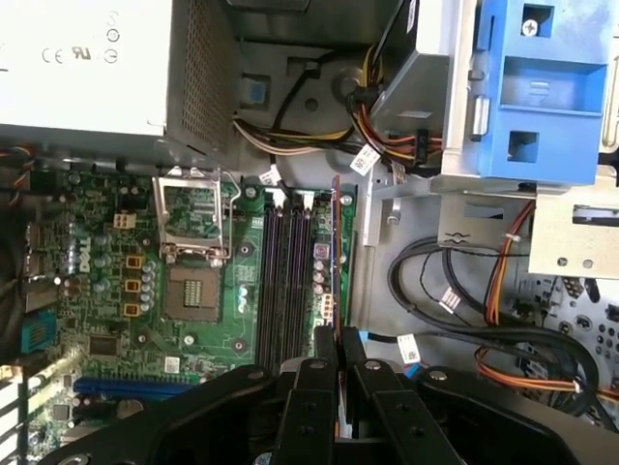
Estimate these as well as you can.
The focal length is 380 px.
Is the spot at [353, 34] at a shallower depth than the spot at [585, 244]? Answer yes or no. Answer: no
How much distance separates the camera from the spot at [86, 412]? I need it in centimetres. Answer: 29
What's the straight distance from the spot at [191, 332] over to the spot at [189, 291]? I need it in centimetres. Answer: 3
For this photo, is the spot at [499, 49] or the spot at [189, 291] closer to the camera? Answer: spot at [499, 49]
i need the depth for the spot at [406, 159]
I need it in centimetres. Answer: 26
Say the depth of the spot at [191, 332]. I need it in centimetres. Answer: 29
